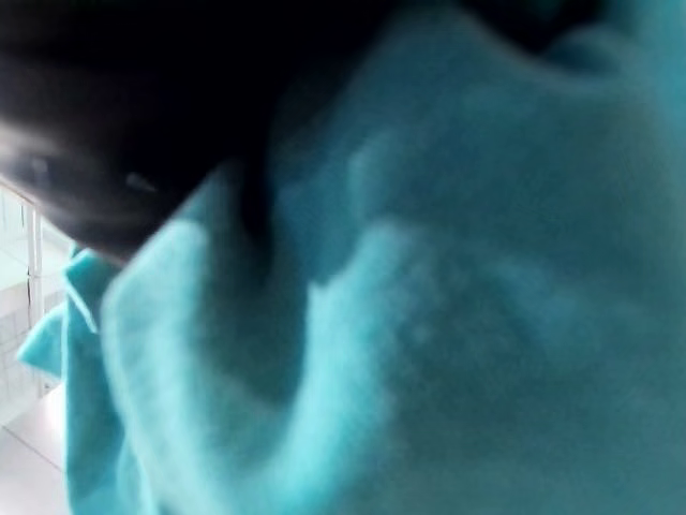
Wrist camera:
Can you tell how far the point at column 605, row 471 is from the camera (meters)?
0.081 meters, roughly.
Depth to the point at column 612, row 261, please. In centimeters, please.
Depth: 8.1 centimeters.
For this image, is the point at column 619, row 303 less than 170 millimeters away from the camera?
Yes.
